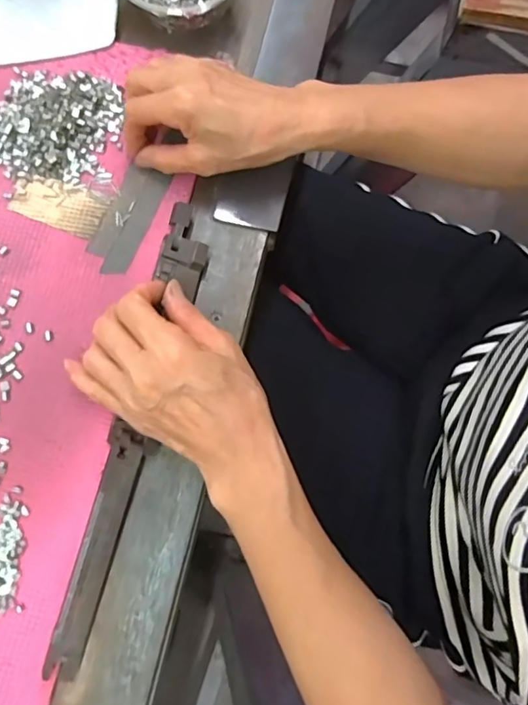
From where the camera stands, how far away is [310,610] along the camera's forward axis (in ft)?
1.016

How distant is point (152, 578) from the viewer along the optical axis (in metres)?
0.362

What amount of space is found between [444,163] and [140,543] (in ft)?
1.090

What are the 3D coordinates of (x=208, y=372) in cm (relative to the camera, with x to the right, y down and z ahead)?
(-3.3, 1.0, 30.0)

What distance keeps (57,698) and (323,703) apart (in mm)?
166

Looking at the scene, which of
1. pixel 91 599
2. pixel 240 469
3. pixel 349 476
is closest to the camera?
pixel 240 469

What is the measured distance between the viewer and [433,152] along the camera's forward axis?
0.350 meters

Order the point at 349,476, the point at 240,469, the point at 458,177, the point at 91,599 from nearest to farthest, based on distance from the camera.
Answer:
the point at 240,469, the point at 91,599, the point at 458,177, the point at 349,476

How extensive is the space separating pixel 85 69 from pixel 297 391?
35.0cm

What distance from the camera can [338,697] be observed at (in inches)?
12.44

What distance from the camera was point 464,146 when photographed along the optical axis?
1.123ft

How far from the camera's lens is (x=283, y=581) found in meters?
0.312

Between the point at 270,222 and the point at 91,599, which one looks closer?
the point at 91,599

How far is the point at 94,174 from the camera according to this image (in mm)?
371

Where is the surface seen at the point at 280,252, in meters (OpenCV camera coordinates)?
(0.016, -0.110, 0.554)

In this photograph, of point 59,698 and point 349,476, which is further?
point 349,476

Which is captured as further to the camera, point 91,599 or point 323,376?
point 323,376

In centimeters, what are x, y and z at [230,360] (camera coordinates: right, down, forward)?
(-2.1, 0.3, 31.6)

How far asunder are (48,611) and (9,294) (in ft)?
0.693

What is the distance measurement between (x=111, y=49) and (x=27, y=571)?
0.389 meters

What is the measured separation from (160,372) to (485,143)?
25.6 centimetres

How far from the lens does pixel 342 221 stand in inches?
21.64

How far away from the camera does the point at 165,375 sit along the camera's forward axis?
293 millimetres
